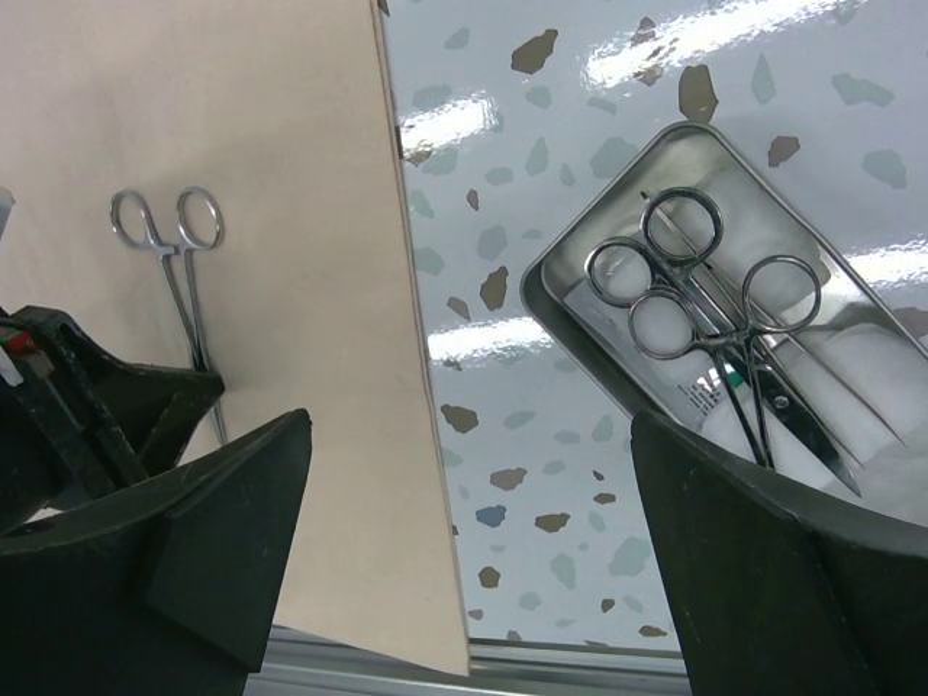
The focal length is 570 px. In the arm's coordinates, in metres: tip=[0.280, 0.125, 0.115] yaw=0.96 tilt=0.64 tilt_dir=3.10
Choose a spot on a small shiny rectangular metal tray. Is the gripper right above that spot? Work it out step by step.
Small shiny rectangular metal tray: at (688, 155)
Going straight down, the gripper lands at: (564, 322)
Gap right in the image ≈ 0.041 m
Gap up in the image ≈ 0.067 m
Image right, in the arm's axes = (cos(yaw), sin(yaw)) = (cos(0.96), sin(0.96)) = (0.574, 0.819)
Image up, in the arm's axes = (-sin(yaw), cos(yaw)) = (-0.819, 0.574)
Move = gap right · image right + gap up · image up = 0.041 · (0.574, 0.819) + 0.067 · (-0.819, 0.574) = (-0.031, 0.072) m
New position = tip + move = (0.280, 0.125) + (-0.031, 0.072) = (0.249, 0.197) m
Distance to move = √((-0.031)² + 0.072²) = 0.078 m
Lined up (within 0.02 m)? 0.078 ≥ 0.02, so no
